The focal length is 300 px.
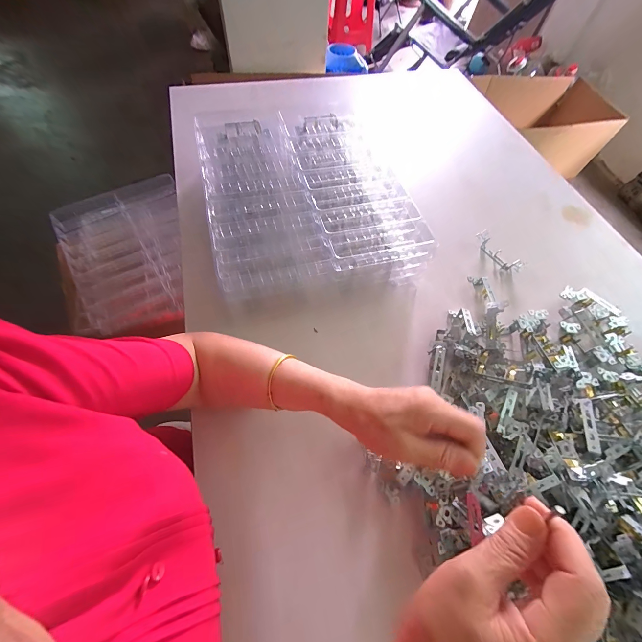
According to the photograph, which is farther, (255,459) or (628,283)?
(628,283)

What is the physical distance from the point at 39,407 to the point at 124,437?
2.59 inches

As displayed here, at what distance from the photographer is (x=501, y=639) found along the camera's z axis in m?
0.169

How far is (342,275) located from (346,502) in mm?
318

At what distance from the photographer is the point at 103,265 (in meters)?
0.780

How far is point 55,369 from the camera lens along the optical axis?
0.760ft

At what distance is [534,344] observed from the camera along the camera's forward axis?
19.63 inches

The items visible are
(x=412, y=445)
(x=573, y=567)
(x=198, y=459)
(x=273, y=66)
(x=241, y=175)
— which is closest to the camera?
(x=573, y=567)

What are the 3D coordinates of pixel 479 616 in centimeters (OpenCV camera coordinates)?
(9.3, 17.3, 17.6)

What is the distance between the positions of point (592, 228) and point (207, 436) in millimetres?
842

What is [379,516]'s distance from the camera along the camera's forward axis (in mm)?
376

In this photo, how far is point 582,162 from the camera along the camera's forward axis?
187.4cm

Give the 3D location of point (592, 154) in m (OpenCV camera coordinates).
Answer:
(1.638, -1.006, 1.815)

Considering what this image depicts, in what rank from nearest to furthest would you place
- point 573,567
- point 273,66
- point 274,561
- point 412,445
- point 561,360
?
point 573,567
point 412,445
point 274,561
point 561,360
point 273,66

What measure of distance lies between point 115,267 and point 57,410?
0.685 meters

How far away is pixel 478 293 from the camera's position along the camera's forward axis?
559mm

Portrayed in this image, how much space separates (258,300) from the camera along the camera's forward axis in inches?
18.03

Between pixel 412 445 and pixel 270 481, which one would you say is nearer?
pixel 412 445

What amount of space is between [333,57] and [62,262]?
212.0cm

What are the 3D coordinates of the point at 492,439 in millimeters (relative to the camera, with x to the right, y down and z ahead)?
(230, 159, 403)

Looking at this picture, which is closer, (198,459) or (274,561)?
(274,561)

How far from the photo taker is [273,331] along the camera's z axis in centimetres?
49.8

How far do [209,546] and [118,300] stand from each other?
1.998 ft
